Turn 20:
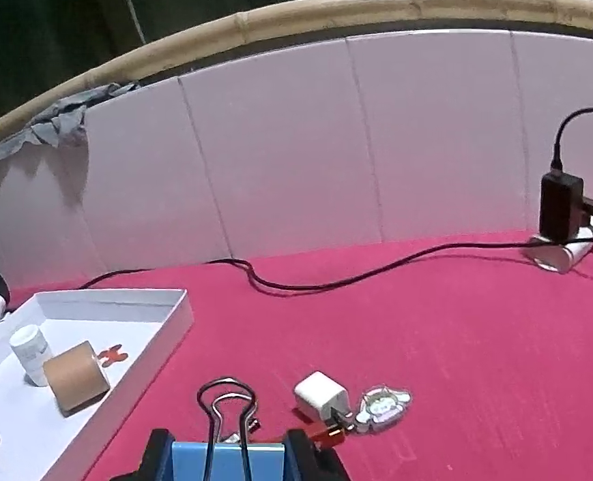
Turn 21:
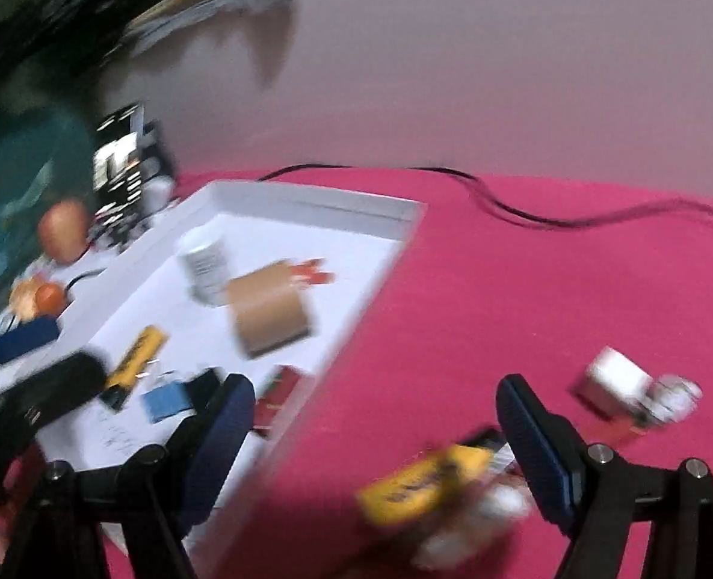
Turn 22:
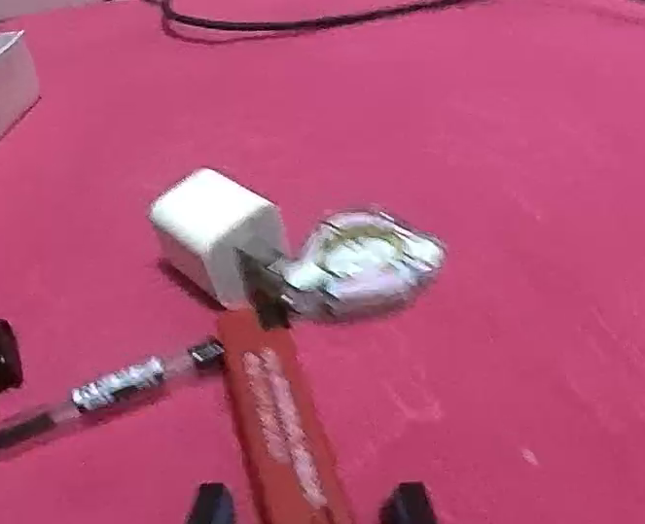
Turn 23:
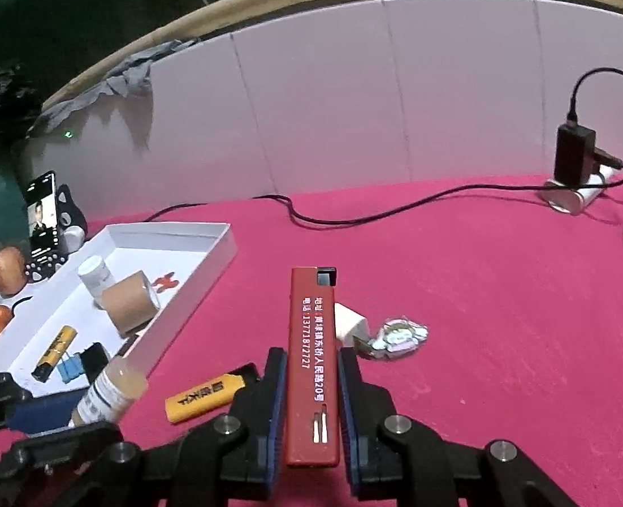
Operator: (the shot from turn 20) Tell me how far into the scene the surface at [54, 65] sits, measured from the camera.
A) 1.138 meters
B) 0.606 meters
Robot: B
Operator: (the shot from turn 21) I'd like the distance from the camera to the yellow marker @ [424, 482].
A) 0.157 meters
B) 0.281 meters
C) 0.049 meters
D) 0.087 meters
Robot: A
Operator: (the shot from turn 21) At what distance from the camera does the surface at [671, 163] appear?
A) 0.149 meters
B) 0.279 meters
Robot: B
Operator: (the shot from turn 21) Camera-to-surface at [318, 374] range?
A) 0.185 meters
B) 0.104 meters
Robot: A
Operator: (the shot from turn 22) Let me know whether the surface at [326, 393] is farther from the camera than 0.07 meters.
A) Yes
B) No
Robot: A
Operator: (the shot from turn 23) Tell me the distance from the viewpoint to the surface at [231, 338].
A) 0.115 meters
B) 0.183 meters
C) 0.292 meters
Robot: C
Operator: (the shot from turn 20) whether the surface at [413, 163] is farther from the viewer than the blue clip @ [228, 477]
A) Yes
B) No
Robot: A
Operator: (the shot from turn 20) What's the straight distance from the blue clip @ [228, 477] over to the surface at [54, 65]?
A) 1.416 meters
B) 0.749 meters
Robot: B
